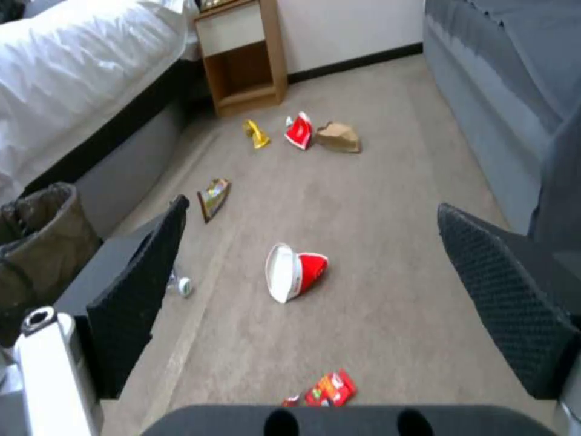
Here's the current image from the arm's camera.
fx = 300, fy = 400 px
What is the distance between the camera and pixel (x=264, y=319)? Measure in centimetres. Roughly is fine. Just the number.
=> 63
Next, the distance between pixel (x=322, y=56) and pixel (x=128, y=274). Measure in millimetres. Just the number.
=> 1879
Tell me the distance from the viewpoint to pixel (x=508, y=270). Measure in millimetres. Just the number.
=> 86
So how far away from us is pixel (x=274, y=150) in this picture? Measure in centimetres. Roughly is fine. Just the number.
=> 123
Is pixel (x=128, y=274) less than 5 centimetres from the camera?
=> No.
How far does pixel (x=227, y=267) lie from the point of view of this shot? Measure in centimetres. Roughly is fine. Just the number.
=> 78
